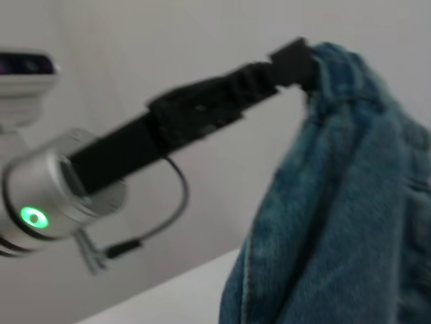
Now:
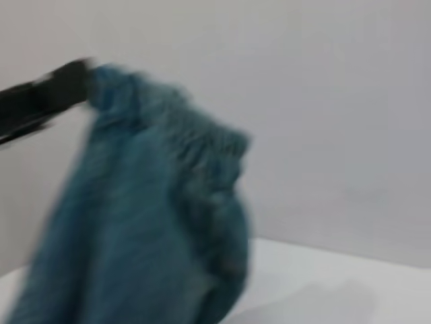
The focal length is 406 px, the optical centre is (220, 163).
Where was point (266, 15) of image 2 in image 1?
out of view
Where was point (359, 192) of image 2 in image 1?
out of view
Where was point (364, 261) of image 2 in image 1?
out of view
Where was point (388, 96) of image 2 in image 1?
out of view
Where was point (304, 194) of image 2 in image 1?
out of view
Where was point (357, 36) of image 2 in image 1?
out of view
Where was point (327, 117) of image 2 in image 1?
out of view
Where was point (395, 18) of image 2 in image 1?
out of view
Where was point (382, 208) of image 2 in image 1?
out of view
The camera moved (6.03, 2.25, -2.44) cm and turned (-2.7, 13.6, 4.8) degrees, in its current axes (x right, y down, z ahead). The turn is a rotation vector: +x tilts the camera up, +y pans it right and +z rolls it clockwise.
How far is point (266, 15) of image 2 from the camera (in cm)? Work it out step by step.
Same point in image 1: out of view, so can't triangulate
Depth ≈ 38.2 cm
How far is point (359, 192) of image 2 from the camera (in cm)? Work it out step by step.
Same point in image 1: out of view, so can't triangulate
Depth ≈ 38.8 cm
